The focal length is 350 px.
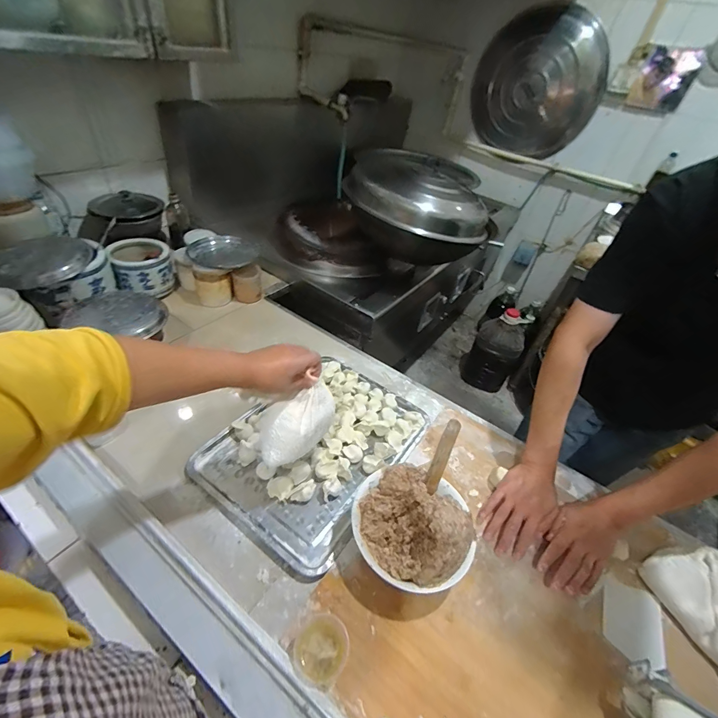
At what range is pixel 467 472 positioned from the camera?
2.364ft

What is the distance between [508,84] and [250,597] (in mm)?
2401

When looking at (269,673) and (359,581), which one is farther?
(359,581)

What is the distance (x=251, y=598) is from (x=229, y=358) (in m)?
0.371

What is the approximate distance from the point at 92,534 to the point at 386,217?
1.024 m

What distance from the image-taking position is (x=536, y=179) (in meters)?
1.949

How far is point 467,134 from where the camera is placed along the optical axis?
208.7 cm

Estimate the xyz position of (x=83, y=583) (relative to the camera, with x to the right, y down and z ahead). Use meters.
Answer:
(-0.396, 0.322, 0.509)

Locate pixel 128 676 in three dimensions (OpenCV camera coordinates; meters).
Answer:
(-0.176, 0.242, 0.270)

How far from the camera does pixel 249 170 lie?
1435mm

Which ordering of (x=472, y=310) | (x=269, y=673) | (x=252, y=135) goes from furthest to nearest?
(x=472, y=310) → (x=252, y=135) → (x=269, y=673)

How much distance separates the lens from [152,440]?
69.7 centimetres

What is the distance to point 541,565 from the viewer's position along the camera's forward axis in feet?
1.877

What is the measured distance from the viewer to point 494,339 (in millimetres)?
1829

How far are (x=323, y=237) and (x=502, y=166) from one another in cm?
119.1

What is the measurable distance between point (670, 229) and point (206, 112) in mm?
1385

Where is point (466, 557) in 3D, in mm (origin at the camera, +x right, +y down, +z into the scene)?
(158, 292, 520)

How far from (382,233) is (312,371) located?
77.6cm

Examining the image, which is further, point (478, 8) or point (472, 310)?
point (472, 310)

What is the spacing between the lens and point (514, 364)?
2.012m

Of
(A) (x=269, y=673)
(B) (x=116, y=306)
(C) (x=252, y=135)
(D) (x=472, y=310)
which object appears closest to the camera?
(A) (x=269, y=673)

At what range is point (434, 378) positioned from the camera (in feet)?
6.817
